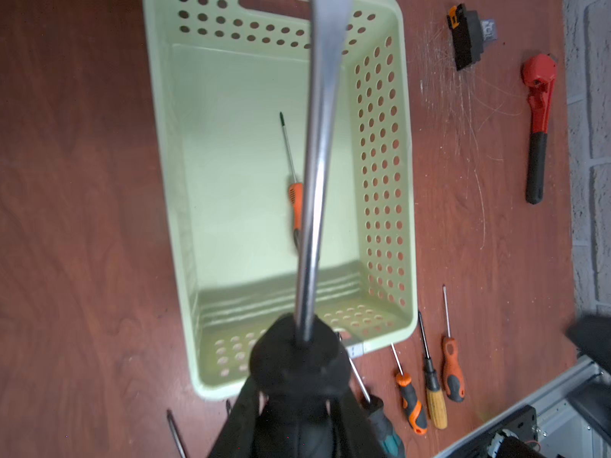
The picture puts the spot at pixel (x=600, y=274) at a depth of 50.9 centimetres.
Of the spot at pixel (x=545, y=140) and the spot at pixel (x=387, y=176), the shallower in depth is the spot at pixel (x=387, y=176).
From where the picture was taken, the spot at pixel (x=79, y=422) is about 22.3 centimetres away.
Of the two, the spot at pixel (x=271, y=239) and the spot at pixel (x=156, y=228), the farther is the spot at pixel (x=271, y=239).
